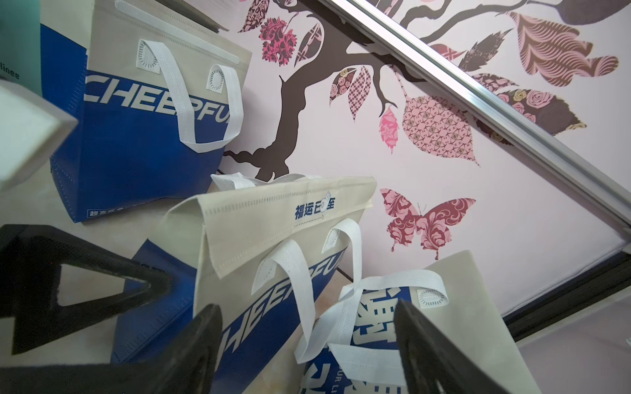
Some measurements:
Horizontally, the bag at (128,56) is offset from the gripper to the left.
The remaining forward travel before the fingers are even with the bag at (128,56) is 22.4 centimeters.
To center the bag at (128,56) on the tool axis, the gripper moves 20.7 centimeters to the left and 10.2 centimeters up.
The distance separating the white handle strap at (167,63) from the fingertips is 31.4 centimeters.
